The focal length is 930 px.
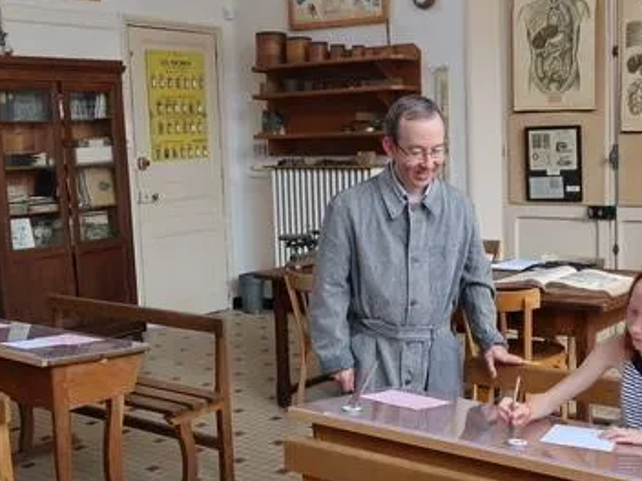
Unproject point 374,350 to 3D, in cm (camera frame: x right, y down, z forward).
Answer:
(14, 29, 242)

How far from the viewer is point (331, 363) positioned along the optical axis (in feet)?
7.78

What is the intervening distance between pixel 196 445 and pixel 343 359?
1.66m

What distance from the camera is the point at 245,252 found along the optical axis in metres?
7.67

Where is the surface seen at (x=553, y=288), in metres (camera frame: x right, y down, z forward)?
(0.96, 0.20, 3.77)

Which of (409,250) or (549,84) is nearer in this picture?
(409,250)

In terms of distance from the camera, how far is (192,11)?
7158 millimetres

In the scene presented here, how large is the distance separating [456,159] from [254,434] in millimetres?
2612

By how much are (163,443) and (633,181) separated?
125 inches

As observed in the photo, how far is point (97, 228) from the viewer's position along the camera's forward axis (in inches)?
250

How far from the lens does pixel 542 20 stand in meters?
5.86

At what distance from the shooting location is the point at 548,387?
251 cm

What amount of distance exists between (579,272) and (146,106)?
3.90 meters

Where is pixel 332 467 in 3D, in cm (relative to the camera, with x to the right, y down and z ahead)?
(3, 47, 194)

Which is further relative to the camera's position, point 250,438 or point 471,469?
point 250,438

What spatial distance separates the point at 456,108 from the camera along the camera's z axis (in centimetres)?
617

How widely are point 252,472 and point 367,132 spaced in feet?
10.7

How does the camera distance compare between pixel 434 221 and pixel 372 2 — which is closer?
pixel 434 221

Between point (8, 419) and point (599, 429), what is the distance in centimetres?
175

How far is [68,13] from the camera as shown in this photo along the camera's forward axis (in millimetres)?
6381

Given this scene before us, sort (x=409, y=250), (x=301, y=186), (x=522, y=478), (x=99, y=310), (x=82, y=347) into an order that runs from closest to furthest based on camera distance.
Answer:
(x=522, y=478)
(x=409, y=250)
(x=82, y=347)
(x=99, y=310)
(x=301, y=186)

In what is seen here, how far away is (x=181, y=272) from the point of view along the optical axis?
286 inches

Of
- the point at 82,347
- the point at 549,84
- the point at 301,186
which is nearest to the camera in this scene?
the point at 82,347
